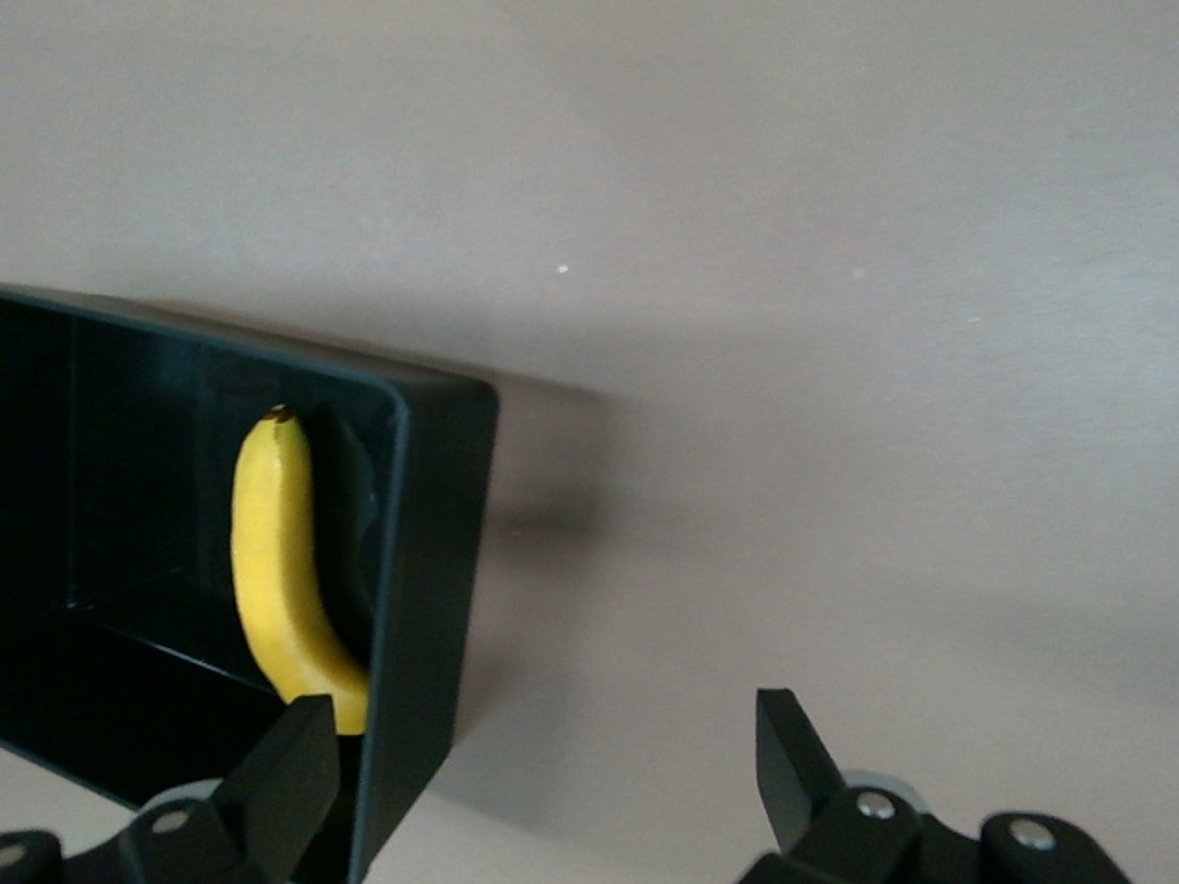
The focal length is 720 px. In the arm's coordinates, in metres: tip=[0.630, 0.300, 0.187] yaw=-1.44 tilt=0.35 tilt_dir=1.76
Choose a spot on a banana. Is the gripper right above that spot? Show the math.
Banana: at (291, 639)
Where the gripper would land: (703, 518)
Gap right in the image ≈ -0.213 m
Gap up in the image ≈ -0.073 m
Image right, in the arm's axes = (cos(yaw), sin(yaw)) = (cos(-1.44), sin(-1.44)) = (0.130, -0.991)
Image up, in the arm's axes = (-sin(yaw), cos(yaw)) = (0.991, 0.130)
Move = gap right × image right + gap up × image up = -0.213 × (0.130, -0.991) + (-0.073) × (0.991, 0.130) = (-0.100, 0.202) m
Goal = tip + move = (0.630, 0.300) + (-0.100, 0.202) = (0.530, 0.502) m
Length of the move = √((-0.100)² + 0.202²) = 0.225 m
Lined up (within 0.02 m)? 0.225 ≥ 0.02, so no
